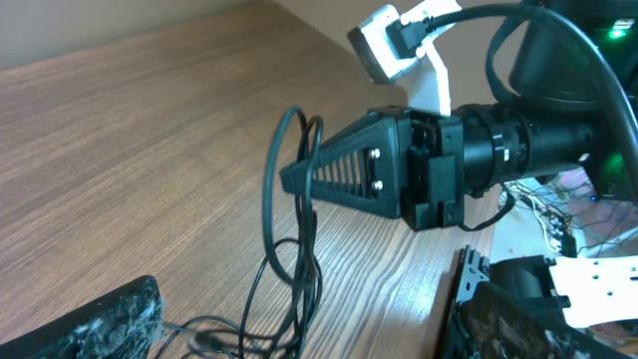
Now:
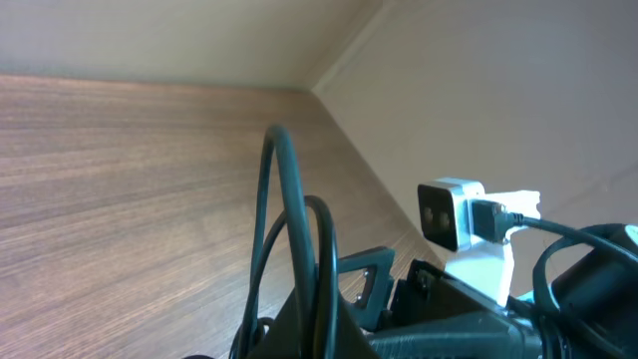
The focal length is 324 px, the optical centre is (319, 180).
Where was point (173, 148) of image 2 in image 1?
[148, 98]
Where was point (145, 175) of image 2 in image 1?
[130, 131]
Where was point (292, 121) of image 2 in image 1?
[257, 34]
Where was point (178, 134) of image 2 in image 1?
[147, 84]
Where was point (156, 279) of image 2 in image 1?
[179, 215]
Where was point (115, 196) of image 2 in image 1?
[111, 159]
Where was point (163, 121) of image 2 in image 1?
[127, 77]
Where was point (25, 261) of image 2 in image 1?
[59, 233]
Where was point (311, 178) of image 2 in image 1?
[296, 83]
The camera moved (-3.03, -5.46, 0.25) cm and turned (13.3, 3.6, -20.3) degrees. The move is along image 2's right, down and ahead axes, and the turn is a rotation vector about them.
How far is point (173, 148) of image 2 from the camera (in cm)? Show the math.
In image 1: (148, 98)
Lens distortion: small
Corrected for the turn = (148, 98) rotated by (-13.3, -3.6, 20.3) degrees = (157, 116)
Disparity in y = 116 − 148 = -32 px
Pixels from centre = 116 − 180 = -64 px
Depth = (focal length × move down − pixels from centre × move ahead) / disparity = (324 × (-5.46) − (-64) × 0.25) / (-32) = (-1769.04 − (-16)) / (-32) = -1753.04 / (-32) = 54.8 cm
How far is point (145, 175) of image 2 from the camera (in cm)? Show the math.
In image 1: (130, 131)
Lens distortion: small
Corrected for the turn = (130, 131) rotated by (-13.3, -3.6, 20.3) degrees = (125, 138)
Disparity in y = 138 − 175 = -37 px
Pixels from centre = 138 − 180 = -42 px
Depth = (focal length × move down − pixels from centre × move ahead) / disparity = (324 × (-5.46) − (-42) × 0.25) / (-37) = (-1769.04 − (-10.5)) / (-37) = -1758.54 / (-37) = 47.5 cm
